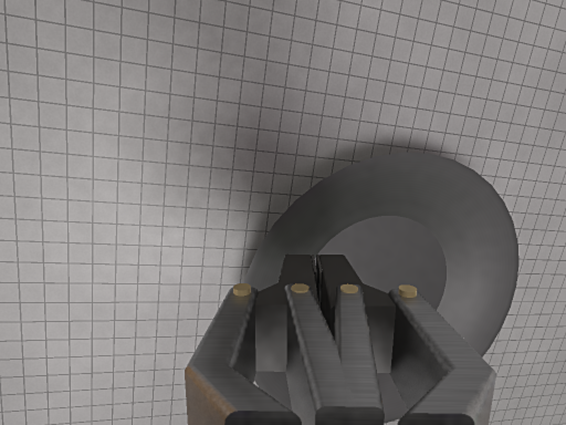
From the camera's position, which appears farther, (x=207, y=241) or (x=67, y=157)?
(x=207, y=241)

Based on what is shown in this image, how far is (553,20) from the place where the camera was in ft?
0.565

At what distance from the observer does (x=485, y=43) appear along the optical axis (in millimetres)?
167

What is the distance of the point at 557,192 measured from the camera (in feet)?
0.664

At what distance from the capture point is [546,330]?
23.3cm

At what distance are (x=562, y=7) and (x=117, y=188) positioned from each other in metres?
0.208

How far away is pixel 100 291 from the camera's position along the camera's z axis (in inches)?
6.20

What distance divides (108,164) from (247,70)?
0.208 feet

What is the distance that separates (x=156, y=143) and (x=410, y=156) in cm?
10.1

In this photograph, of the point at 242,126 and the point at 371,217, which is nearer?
the point at 242,126

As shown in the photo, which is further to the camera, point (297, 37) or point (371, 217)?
point (371, 217)

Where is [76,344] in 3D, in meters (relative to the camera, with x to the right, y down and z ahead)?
(-0.087, 0.056, 0.162)

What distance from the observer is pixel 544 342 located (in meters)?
0.235

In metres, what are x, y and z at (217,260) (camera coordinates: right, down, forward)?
(-0.029, 0.021, 0.166)

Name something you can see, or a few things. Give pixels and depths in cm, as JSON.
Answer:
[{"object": "plate", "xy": [405, 241], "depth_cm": 18.3}]

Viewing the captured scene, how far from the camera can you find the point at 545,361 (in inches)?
9.49

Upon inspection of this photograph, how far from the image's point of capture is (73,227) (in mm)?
147

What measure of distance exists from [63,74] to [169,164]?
46 millimetres
